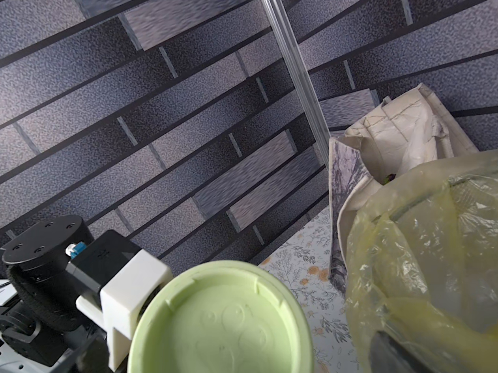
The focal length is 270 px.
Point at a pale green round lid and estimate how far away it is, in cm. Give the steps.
Pixel: (219, 369)
Opposite edges: (131, 346), (311, 346)
Span in pixels = 311 - 131 = 180 px
Physical span: about 7.4 cm
Depth = focal length * physical span / span in pixels = 270 * 7.4 / 180 = 11.1 cm
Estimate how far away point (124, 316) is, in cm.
12.4
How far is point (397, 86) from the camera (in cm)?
60.4
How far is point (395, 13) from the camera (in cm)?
53.1
